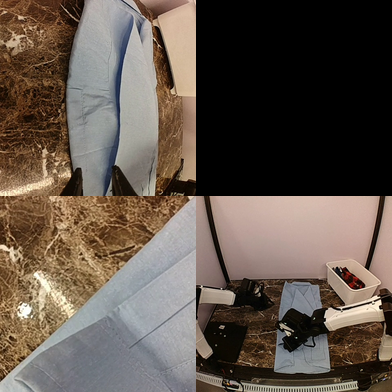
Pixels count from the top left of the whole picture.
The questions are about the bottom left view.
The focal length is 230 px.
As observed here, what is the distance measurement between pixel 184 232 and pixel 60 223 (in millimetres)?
84

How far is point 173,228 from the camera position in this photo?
4.89 inches

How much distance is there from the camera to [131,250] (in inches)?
5.52

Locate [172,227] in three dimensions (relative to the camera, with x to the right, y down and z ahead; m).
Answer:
(0.044, -0.039, 0.125)

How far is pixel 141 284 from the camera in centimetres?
12.9

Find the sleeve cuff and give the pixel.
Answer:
(106,389)

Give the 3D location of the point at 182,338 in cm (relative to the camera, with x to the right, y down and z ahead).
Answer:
(4.8, 2.5, 12.1)

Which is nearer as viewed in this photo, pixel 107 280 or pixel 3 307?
pixel 107 280

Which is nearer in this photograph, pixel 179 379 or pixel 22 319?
pixel 179 379

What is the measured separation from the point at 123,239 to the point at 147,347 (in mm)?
68

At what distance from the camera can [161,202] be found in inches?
5.30

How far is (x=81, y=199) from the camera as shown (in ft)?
0.495

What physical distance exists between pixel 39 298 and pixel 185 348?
4.06 inches

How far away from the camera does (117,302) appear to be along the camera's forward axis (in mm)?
133

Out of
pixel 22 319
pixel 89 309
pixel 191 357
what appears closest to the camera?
pixel 191 357

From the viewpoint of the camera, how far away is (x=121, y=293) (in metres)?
0.133

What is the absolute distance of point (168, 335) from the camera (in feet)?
0.403

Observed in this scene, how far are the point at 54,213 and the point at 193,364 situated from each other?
136mm
